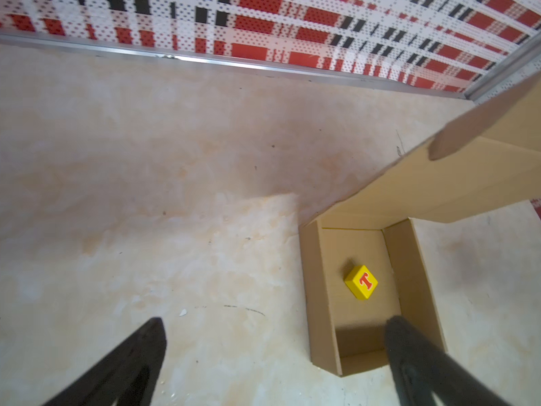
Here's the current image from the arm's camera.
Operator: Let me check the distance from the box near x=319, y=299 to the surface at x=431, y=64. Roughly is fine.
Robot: approximately 616 mm
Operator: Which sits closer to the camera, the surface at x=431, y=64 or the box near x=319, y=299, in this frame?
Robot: the box near x=319, y=299
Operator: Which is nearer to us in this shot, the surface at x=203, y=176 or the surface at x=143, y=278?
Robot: the surface at x=143, y=278
